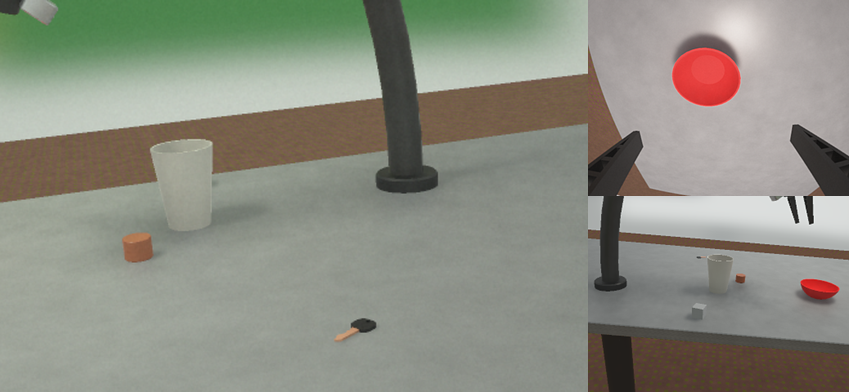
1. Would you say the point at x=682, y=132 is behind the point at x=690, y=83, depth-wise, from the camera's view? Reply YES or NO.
YES
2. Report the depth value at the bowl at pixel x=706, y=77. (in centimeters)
~33.0 cm
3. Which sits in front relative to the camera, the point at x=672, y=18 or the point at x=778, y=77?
the point at x=672, y=18
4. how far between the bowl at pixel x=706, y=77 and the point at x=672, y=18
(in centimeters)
~12.5 cm
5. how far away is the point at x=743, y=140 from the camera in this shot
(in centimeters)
~45.1 cm
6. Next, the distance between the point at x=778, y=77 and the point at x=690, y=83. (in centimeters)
~17.1 cm
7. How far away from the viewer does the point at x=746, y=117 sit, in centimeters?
~39.8 cm
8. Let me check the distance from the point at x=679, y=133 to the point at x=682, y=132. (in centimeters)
~1.0 cm
